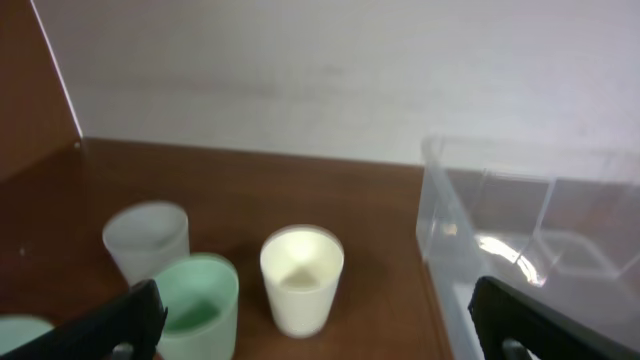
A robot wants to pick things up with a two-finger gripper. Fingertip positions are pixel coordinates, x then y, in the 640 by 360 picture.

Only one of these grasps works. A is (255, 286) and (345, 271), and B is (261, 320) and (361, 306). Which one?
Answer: A

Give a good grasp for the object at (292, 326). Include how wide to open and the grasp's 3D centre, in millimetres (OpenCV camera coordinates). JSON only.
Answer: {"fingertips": [[254, 278], [348, 279]], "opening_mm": 90, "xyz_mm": [-18, 94, 312]}

